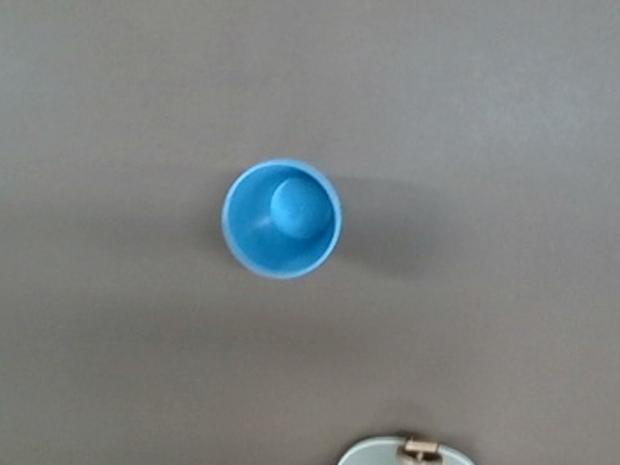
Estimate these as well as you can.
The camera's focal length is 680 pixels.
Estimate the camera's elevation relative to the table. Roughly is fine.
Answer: 58 centimetres
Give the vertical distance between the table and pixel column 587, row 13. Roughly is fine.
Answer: 0 centimetres
